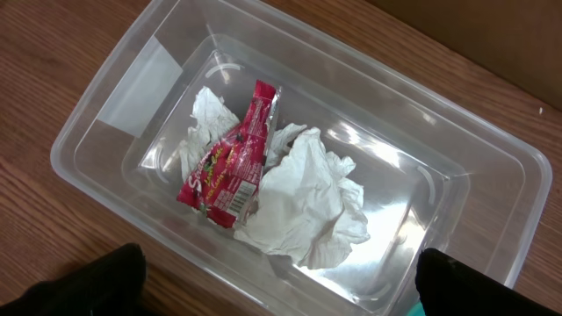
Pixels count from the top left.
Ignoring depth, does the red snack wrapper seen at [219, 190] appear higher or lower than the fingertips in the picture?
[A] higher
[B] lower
A

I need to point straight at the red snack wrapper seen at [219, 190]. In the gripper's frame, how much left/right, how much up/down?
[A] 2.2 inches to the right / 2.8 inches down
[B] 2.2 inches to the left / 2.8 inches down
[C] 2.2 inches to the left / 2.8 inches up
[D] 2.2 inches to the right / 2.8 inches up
B

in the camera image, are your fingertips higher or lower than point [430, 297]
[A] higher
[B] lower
A

